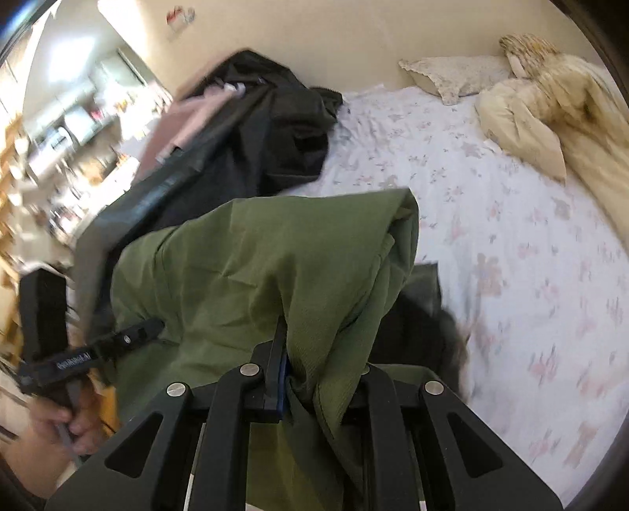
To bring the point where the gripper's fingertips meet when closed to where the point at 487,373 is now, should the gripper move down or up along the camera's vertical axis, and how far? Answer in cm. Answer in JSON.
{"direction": "down", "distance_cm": 9.8}

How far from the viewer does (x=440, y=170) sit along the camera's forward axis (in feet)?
1.378

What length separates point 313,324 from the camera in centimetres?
8.5

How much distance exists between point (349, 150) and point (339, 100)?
0.332 m

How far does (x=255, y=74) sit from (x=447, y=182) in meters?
0.862

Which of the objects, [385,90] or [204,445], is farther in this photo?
[385,90]

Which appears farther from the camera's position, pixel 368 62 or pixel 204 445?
pixel 368 62

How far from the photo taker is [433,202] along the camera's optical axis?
1.268 ft

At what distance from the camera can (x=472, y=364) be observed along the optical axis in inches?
8.76

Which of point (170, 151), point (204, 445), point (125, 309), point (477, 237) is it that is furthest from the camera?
point (170, 151)

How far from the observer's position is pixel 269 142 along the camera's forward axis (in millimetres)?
530

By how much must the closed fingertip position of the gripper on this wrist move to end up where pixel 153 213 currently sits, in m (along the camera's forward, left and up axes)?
(0.248, 0.286, 0.128)

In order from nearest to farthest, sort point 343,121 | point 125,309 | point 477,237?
1. point 125,309
2. point 477,237
3. point 343,121

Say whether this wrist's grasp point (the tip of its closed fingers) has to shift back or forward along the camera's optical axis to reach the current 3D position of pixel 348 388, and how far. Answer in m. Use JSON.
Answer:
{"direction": "back", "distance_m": 0.058}

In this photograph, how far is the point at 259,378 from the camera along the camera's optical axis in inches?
2.84

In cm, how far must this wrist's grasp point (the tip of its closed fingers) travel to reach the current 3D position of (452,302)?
24.9

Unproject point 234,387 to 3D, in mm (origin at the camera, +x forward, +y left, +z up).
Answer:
(66, 23, -39)

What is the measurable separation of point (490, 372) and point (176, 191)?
1.930 ft

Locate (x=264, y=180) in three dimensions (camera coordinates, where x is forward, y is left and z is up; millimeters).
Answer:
(548, 100, 195)

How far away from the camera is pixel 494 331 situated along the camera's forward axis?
22.7 cm

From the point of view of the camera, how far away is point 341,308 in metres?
0.089

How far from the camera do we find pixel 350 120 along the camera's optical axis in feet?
2.333

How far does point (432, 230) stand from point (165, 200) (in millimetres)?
485

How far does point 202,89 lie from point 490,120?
0.975 meters

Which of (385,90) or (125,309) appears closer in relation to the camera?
(125,309)

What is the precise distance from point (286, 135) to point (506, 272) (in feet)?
1.854

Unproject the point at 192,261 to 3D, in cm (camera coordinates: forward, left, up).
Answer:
(14.0, 7.2, 0.0)
